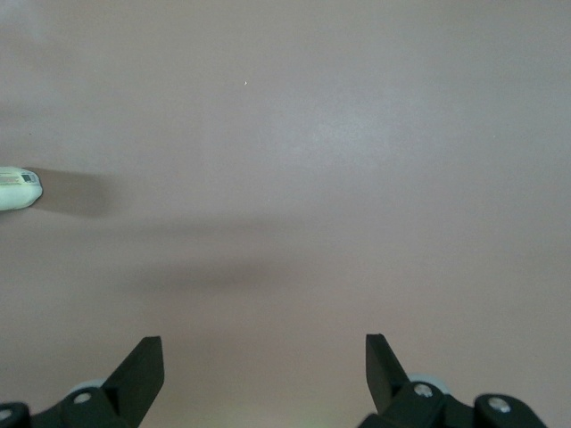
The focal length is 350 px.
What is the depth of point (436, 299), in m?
0.659
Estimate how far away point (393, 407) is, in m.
0.102
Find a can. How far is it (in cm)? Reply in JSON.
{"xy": [18, 189], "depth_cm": 56.5}
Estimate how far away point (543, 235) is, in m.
0.642
